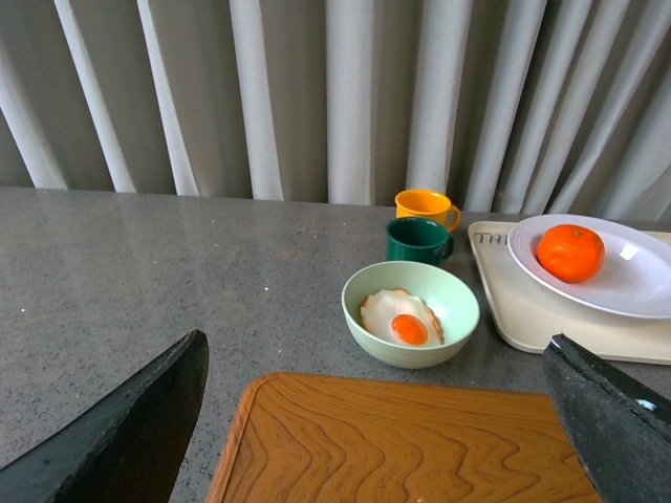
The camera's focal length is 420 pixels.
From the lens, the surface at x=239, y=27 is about five hundred forty-seven millimetres away.
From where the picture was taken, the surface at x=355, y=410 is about three hundred forty-seven millimetres away.
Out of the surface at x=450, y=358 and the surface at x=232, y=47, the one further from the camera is the surface at x=232, y=47.
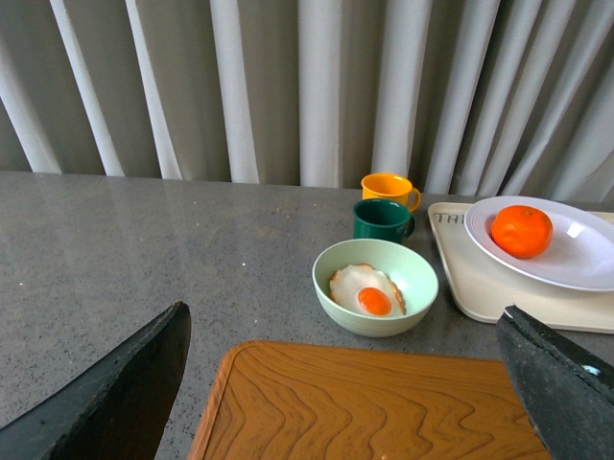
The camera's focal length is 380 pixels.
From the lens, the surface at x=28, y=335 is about three hundred ninety-nine millimetres away.
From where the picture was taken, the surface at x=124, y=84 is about six hundred forty-eight millimetres away.
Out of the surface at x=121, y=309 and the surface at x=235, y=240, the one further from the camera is the surface at x=235, y=240.
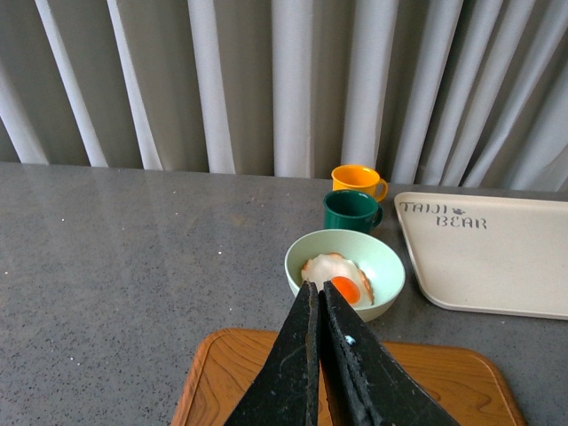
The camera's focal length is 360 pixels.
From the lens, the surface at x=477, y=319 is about four hundred two millimetres away.
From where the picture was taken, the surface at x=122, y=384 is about three hundred twenty-four millimetres away.
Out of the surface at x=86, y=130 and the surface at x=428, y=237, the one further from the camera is the surface at x=86, y=130.
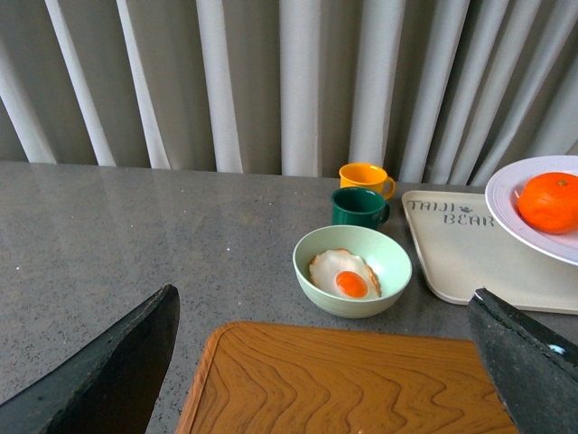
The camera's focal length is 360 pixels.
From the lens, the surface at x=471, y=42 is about five hundred forty-one millimetres away.
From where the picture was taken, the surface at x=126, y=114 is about six hundred eighty-nine millimetres away.
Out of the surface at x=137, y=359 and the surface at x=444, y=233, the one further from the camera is the surface at x=444, y=233.
